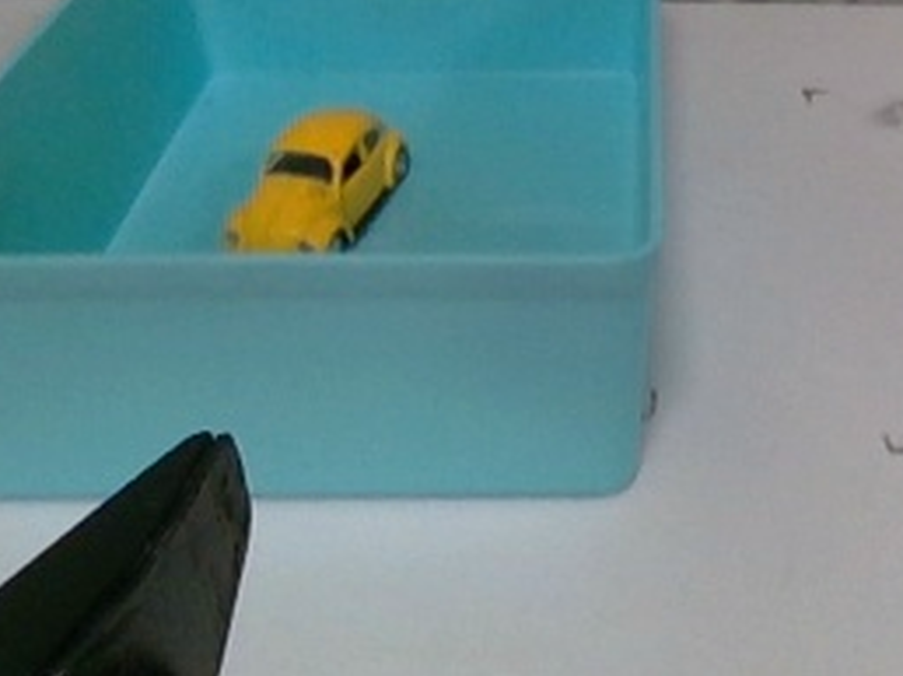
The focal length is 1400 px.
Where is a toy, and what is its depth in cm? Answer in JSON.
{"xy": [337, 162], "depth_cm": 54.7}
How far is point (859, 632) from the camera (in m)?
0.411
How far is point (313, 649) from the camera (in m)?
0.403
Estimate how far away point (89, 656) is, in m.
0.077
